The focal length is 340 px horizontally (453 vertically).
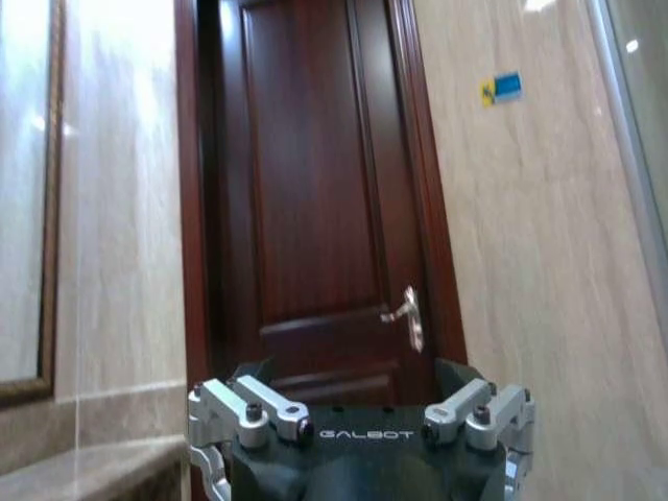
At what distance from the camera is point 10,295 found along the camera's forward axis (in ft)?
3.062

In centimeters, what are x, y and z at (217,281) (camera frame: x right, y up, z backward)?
(-40.4, -7.1, -112.2)

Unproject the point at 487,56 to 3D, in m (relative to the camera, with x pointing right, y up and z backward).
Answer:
(0.455, 0.451, -1.043)

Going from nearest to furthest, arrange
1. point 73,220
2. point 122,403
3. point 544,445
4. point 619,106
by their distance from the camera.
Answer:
point 544,445, point 619,106, point 122,403, point 73,220

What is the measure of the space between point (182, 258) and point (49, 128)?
549mm

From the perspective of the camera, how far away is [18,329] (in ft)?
3.068

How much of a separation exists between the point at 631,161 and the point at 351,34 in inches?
35.52

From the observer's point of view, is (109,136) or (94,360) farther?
(109,136)

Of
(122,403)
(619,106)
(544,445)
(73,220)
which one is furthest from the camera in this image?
(73,220)

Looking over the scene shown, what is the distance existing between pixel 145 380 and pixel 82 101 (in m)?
0.792

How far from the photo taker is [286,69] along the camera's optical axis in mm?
1239

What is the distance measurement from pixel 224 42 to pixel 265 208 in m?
0.529

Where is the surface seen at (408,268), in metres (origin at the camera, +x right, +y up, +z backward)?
(0.217, -0.038, -1.074)

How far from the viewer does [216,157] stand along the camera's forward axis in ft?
3.976

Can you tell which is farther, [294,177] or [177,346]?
[294,177]

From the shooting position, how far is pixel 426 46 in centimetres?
107.8

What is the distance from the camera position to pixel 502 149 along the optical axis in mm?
994

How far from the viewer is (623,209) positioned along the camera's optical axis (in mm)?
917

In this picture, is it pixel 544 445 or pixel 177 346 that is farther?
pixel 177 346

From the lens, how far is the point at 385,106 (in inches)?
45.80

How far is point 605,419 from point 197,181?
1.257 meters

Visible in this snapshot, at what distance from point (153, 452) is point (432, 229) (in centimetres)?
87.9

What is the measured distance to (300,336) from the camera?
109.6cm
